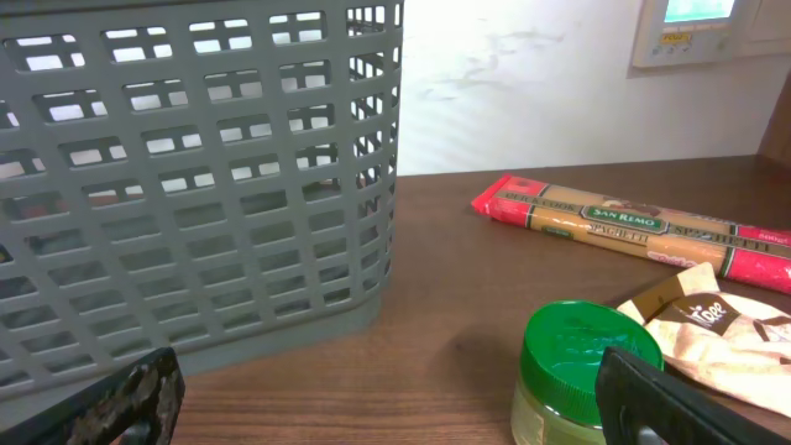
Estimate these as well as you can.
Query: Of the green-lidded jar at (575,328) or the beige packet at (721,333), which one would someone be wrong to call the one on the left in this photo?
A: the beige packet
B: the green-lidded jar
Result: A: the beige packet
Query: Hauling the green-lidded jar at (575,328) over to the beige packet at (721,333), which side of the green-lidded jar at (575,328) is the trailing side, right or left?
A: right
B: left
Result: B: left
